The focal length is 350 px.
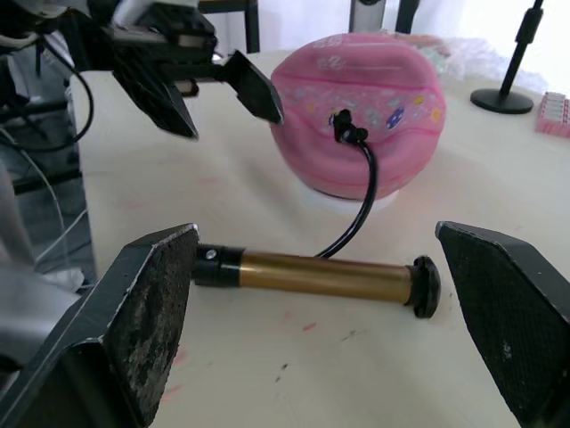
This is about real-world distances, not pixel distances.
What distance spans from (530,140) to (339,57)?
1.126 feet

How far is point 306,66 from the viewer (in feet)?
1.144

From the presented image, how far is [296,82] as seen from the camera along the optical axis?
35.0 centimetres

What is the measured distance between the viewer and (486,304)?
0.079 m

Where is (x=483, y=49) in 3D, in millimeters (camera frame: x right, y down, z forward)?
(385, -318, 673)

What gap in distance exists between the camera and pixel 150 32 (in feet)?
0.726

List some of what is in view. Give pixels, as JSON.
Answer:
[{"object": "needle", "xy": [343, 119]}]

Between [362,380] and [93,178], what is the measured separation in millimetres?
358

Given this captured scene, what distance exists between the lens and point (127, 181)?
0.397m

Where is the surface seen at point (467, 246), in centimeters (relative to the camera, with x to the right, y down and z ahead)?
(4.5, 0.8, 8.7)

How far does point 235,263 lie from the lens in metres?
0.256

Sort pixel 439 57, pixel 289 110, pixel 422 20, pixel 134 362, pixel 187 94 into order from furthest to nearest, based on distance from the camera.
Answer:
pixel 422 20
pixel 439 57
pixel 289 110
pixel 187 94
pixel 134 362

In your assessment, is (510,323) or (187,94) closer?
(510,323)

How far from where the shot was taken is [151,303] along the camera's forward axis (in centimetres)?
6.9

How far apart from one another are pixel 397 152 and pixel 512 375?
0.781 feet

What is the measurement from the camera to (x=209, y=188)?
1.269ft

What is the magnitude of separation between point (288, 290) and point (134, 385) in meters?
0.202

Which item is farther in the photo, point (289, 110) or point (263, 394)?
point (289, 110)
